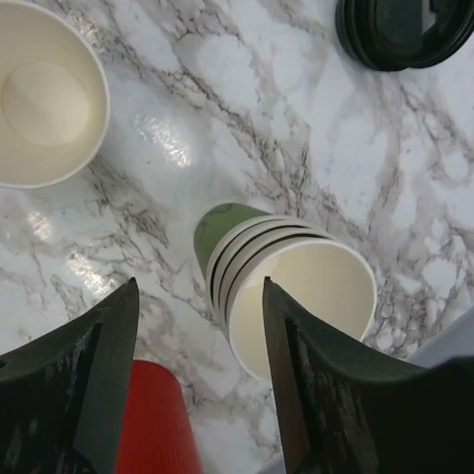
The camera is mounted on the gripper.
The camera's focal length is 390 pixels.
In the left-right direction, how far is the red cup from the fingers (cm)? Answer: left: 3.7
